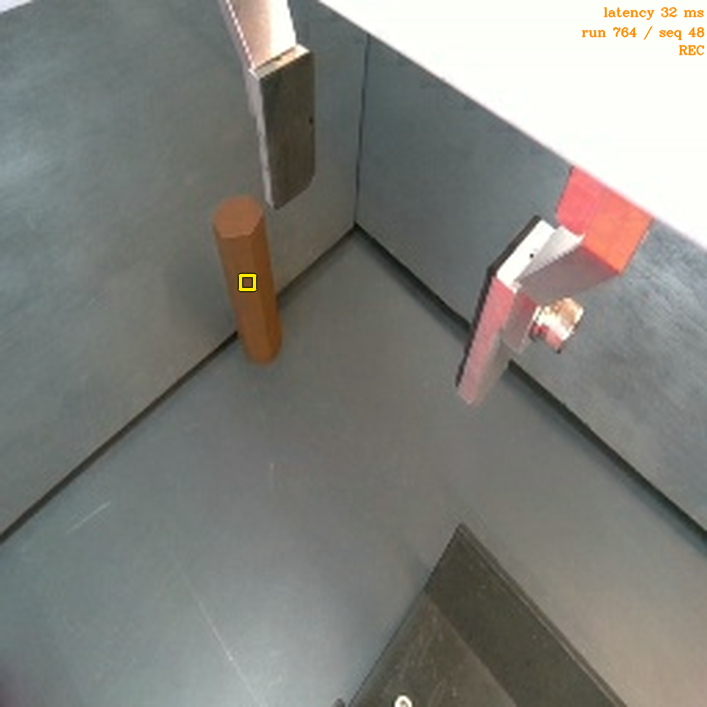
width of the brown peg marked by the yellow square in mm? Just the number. 30
